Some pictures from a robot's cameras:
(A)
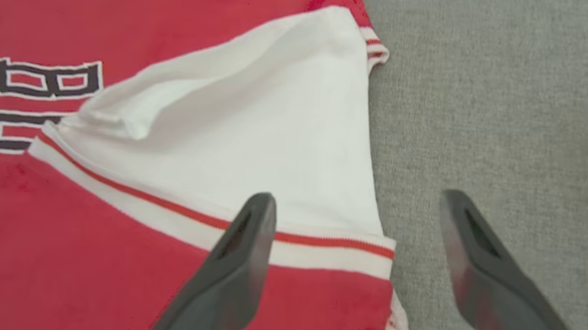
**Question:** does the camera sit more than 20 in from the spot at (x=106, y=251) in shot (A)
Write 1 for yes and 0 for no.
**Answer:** 0

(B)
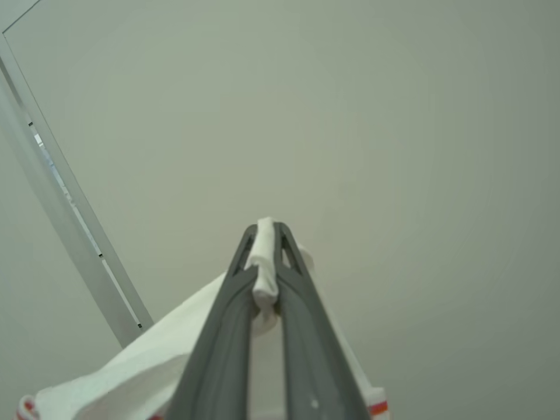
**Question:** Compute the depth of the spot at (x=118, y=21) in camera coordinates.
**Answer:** Around 15.3 in.

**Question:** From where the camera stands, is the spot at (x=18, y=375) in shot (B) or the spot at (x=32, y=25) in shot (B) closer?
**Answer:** The spot at (x=32, y=25) in shot (B).

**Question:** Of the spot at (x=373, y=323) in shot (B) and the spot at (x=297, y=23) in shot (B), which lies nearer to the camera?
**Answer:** The spot at (x=297, y=23) in shot (B).

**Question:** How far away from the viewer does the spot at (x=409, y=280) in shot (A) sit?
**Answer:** Around 6.4 in.

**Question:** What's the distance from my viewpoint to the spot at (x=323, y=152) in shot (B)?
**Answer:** Around 16.1 in.

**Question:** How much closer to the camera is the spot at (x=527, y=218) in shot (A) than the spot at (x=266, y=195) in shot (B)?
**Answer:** 10.2 in.

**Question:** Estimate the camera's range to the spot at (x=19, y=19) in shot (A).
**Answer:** Around 10.6 in.

